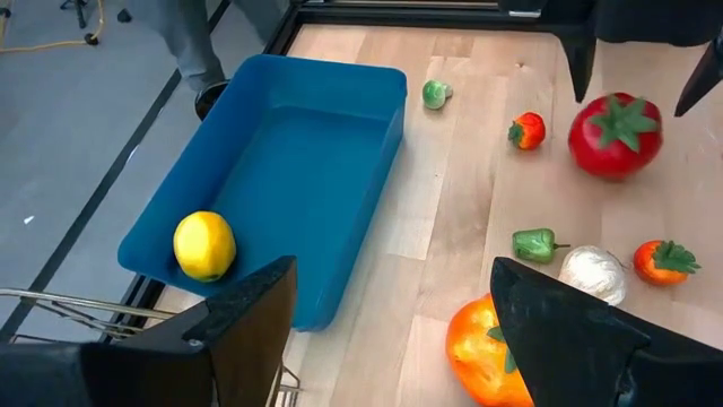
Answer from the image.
Distance between the orange tomato at (486, 351) and the blue bin at (295, 170) please
Give it in inches. Close to 10.2 inches.
width of the yellow lemon? Give it in inches. Around 2.0 inches across.
Give me the range from the camera to the yellow lemon. Give it in inches. 12.5 inches, roughly.
